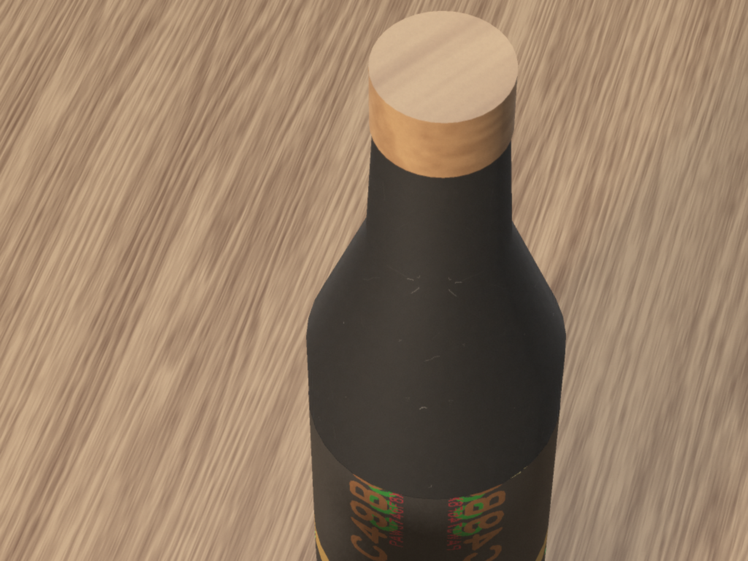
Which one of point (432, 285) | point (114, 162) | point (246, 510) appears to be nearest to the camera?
point (432, 285)

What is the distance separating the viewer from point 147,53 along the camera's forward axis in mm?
801

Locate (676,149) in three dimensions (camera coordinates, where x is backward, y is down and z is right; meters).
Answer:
(-0.776, -0.042, 0.096)

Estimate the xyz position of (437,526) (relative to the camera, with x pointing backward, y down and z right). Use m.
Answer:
(-0.573, 0.058, 0.015)

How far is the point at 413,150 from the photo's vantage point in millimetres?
489

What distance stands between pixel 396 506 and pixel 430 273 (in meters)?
0.075

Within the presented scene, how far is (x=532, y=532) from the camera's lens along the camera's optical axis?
600 mm

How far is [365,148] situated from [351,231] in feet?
0.111

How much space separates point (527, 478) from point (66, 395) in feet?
0.637

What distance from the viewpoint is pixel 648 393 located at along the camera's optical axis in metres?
0.720

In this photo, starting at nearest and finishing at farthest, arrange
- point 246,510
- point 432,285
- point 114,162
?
point 432,285 < point 246,510 < point 114,162

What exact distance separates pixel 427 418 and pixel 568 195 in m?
0.235

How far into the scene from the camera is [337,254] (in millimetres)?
751

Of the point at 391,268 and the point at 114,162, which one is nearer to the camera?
the point at 391,268

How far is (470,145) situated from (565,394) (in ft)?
0.798

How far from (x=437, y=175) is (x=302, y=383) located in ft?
0.779

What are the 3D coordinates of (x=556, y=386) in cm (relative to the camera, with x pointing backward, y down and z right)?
(-55.9, 2.4, 4.2)

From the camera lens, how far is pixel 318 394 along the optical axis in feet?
1.839

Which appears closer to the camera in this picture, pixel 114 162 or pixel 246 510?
pixel 246 510

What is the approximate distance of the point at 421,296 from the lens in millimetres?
524

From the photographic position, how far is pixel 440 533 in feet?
1.891

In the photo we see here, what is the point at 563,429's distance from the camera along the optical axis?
0.712m

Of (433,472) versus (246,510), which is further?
(246,510)
